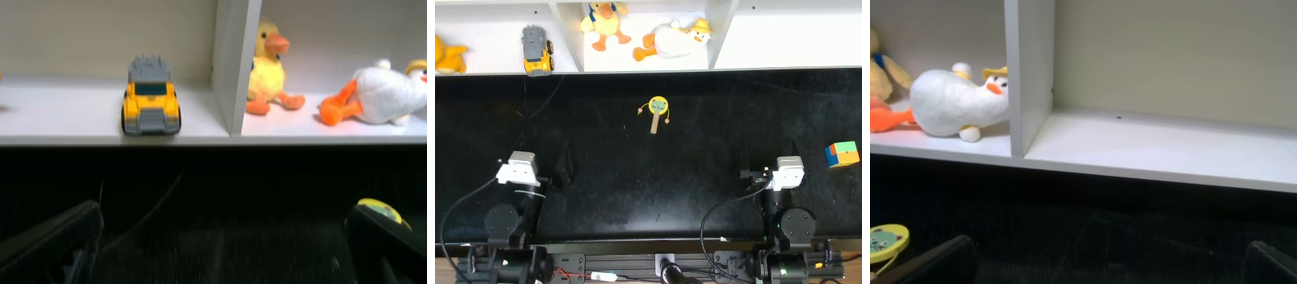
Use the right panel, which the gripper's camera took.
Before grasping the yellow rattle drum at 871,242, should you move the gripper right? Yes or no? no
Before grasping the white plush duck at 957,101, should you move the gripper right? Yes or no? no
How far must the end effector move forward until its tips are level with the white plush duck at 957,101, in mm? 217mm
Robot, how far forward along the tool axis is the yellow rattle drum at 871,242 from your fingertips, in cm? 12.8cm
